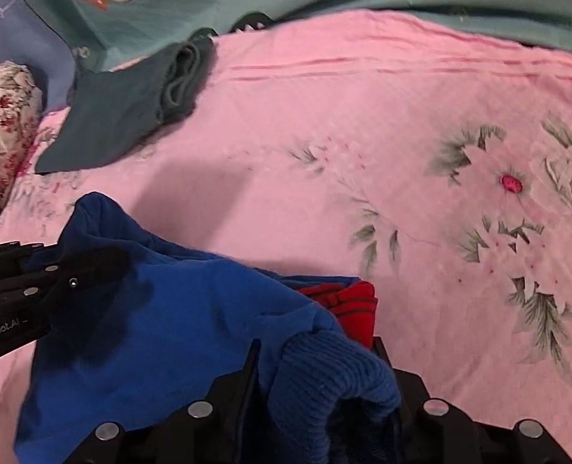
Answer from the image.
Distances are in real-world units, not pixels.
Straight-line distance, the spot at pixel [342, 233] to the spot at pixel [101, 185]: 250 mm.
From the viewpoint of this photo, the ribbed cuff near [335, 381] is 78 mm away.
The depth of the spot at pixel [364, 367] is 81 mm.
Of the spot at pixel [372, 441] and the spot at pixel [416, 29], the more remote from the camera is the spot at pixel [416, 29].
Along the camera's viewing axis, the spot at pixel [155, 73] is 289 mm out.
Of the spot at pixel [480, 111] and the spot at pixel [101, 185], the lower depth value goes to the spot at pixel [480, 111].
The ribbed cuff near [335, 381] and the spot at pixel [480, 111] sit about 234 mm from each other.
